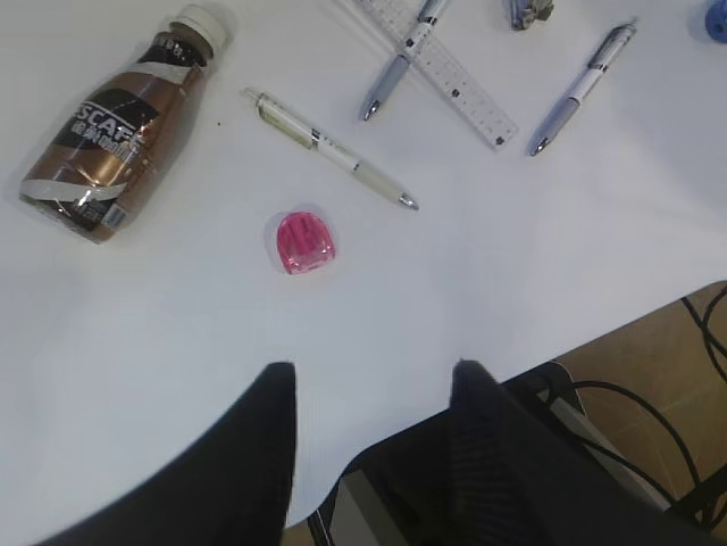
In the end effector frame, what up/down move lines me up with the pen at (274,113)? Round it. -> The pen at (274,113) is 1 inch up.
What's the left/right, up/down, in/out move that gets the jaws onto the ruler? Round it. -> Go 3 inches to the right, 1 inch up and 13 inches forward.
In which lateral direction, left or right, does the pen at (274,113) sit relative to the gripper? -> Going by the photo, left.
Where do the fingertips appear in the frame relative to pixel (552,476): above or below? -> In the frame, the fingertips are above pixel (552,476).
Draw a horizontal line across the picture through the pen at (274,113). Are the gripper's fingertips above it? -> No.
